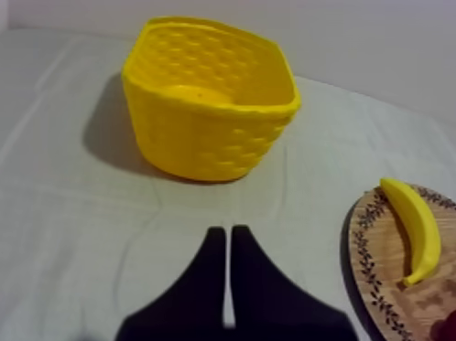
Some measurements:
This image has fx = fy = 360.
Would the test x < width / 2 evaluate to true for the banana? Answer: No.
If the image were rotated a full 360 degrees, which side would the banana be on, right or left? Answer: Right.
